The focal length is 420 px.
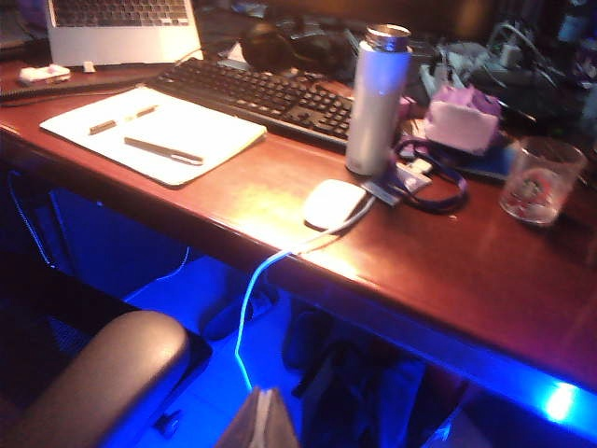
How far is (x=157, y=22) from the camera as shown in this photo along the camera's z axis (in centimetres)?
95.2

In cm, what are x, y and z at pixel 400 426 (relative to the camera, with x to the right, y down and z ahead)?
(17.9, 38.1, 80.8)

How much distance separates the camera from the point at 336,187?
591 millimetres

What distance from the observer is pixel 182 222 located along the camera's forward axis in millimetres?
556

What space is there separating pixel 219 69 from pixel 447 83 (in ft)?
1.509

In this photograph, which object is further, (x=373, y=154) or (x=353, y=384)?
(x=353, y=384)

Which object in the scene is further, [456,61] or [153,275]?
[153,275]

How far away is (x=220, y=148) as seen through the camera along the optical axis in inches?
25.91

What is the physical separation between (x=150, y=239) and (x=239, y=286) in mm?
344

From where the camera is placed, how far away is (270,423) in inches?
3.24

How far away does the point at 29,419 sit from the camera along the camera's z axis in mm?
359

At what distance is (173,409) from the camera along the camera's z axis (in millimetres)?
713

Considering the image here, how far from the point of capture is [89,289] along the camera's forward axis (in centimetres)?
78.7

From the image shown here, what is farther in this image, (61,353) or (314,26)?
(314,26)

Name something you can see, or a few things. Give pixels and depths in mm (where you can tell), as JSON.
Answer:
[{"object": "glass cup", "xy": [538, 180]}, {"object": "notepad", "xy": [153, 130], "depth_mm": 691}, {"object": "keyboard", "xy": [271, 94], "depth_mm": 794}, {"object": "mouse", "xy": [334, 203], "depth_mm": 562}]

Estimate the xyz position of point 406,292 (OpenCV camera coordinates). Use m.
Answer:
(0.106, 0.072, 0.449)

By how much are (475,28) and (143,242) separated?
1121mm

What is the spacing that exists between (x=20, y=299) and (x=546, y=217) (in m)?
0.864
